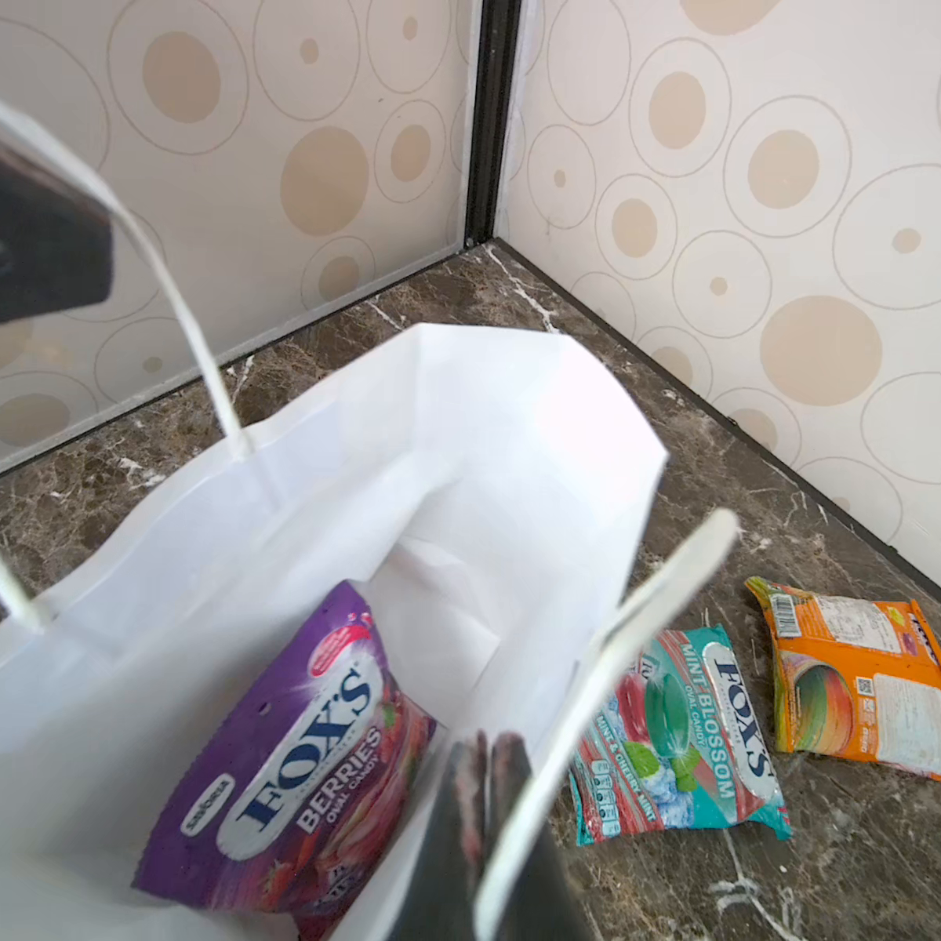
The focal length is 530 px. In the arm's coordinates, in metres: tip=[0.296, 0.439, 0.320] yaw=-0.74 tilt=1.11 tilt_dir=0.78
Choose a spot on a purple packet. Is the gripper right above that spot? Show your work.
Purple packet: pixel (297, 749)
Where the gripper would land: (433, 851)
Error right in the image ≈ -0.052 m
Error up in the image ≈ 0.018 m
Image right, in the arm's axes = (cos(yaw), sin(yaw)) = (cos(-0.74), sin(-0.74)) = (0.738, -0.674)
Image up, in the arm's axes = (-sin(yaw), cos(yaw)) = (0.674, 0.738)
Move = error right × image right + error up × image up = -0.052 × (0.738, -0.674) + 0.018 × (0.674, 0.738) = (-0.026, 0.048) m
Target = tip + move = (0.296, 0.439) + (-0.026, 0.048) = (0.270, 0.487) m
Length of the move = √((-0.026)² + 0.048²) = 0.055 m
Lined up (within 0.02 m)? 0.055 ≥ 0.02, so no
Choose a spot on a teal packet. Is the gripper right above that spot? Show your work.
Teal packet: pixel (673, 733)
Where the gripper would land: (433, 851)
Error right in the image ≈ 0.161 m
Error up in the image ≈ 0.060 m
Image right, in the arm's axes = (cos(yaw), sin(yaw)) = (cos(-0.74), sin(-0.74)) = (0.738, -0.674)
Image up, in the arm's axes = (-sin(yaw), cos(yaw)) = (0.674, 0.738)
Move = error right × image right + error up × image up = 0.161 × (0.738, -0.674) + 0.060 × (0.674, 0.738) = (0.159, -0.064) m
Target = tip + move = (0.296, 0.439) + (0.159, -0.064) = (0.455, 0.375) m
Length of the move = √(0.159² + (-0.064)²) = 0.171 m
Lined up (within 0.02 m)? 0.171 ≥ 0.02, so no
